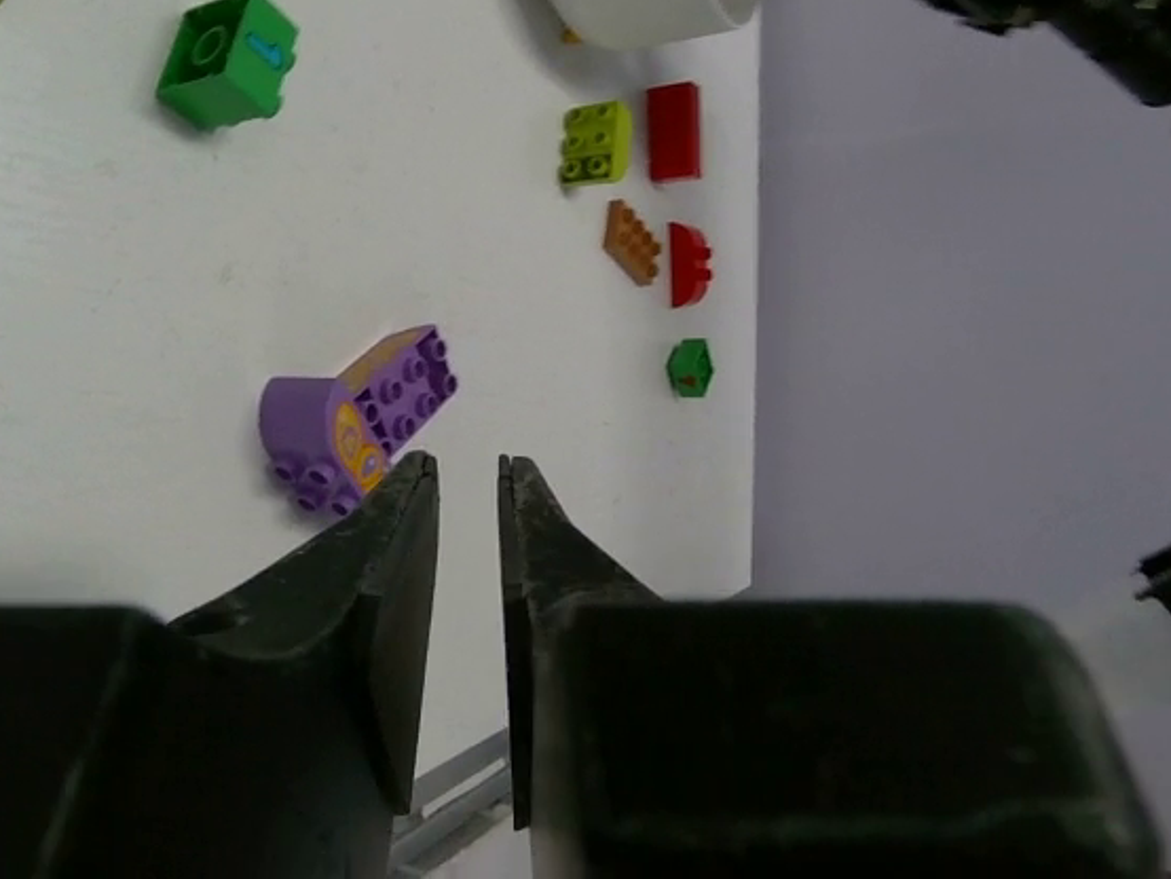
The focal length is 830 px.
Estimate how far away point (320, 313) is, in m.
0.307
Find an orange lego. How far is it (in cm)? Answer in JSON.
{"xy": [628, 239], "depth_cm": 52.5}
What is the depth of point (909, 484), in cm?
78.7
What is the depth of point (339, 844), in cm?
7.5
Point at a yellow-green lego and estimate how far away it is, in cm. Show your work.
Position in the image: (595, 148)
Edge pixels: (596, 104), (596, 182)
Size in the image = 182 − 104 = 78 px
Physical size ≈ 4.5 cm
Distance from the camera = focal length × physical size ÷ size in the image = 830 × 4.5 ÷ 78 = 47.9 cm
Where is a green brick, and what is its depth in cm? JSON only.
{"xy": [229, 64], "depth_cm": 23.1}
